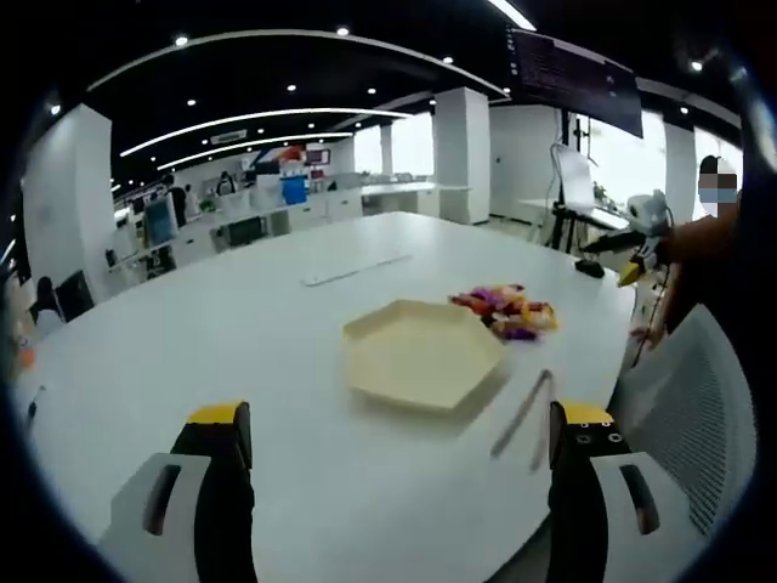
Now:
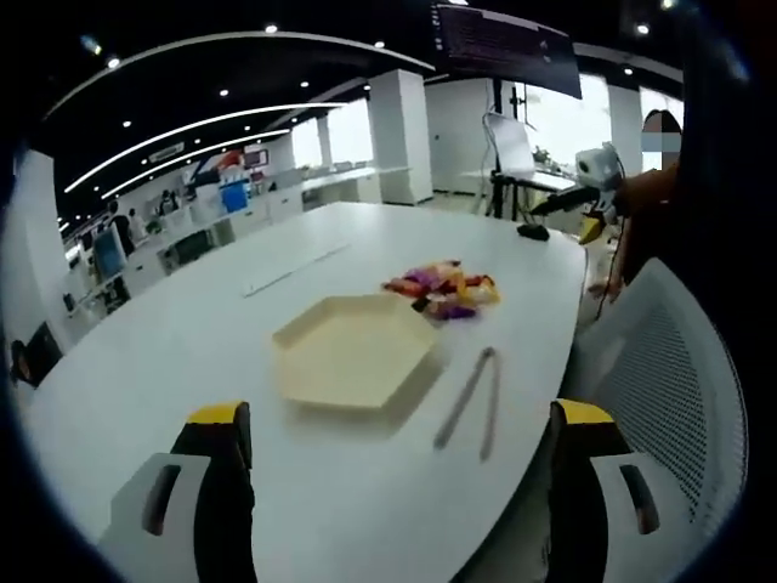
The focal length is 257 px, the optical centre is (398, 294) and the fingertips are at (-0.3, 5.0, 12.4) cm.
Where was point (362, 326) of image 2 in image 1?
[431, 332]
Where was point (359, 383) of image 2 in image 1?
[429, 384]
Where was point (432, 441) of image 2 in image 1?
[490, 448]
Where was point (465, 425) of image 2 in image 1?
[520, 438]
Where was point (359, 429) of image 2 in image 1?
[424, 427]
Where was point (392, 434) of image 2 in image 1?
[455, 437]
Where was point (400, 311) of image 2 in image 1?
[468, 324]
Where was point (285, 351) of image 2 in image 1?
[355, 344]
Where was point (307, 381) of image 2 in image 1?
[376, 375]
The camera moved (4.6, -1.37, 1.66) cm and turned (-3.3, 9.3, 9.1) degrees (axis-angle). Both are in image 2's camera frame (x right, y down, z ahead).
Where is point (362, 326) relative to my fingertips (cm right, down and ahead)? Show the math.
Same point in image 1: (431, 332)
Lens distortion: small
With the camera's turn undone = (431, 332) rotated by (3.3, -9.3, -9.1) degrees = (394, 314)
Disparity in x = 394 − 362 = 32 px
Pixels from centre = 394 − 398 = -4 px
Depth = (focal length × move right − pixels from centre × move ahead) ÷ disparity = (257 × 4.6 − (-4) × 1.66) ÷ 32 = (1182.2 − (-6.64)) ÷ 32 = 1188.84 ÷ 32 = 37.2 cm
Right of the camera = (x − centre x) × depth ÷ focal length = (362 − 398) × 37.2 ÷ 257 = -5.2 cm
Down from the camera = (y − centre y) × depth ÷ focal length = (326 − 294) × 37.2 ÷ 257 = 4.6 cm
From the fingertips = (right, down, depth) − fingertips = (-5.2, 4.6, 37.2) − (-0.3, 5.0, 12.4) = (-4.9, -0.4, 24.8) cm
Would closing now pinch that exact spot? no
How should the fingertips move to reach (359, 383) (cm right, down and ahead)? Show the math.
Same point in image 1: (429, 384)
Lens distortion: too large to triangulate
Depth by eye ≈ 28.2 cm
Right of the camera ≈ -4.4 cm
Down from the camera ≈ 10.2 cm
From the fingertips = (right, down, depth) − fingertips = (-4.4, 10.2, 28.2) − (-0.3, 5.0, 12.4) = (-4.1, 5.2, 15.8) cm
Would closing now pinch that exact spot? no
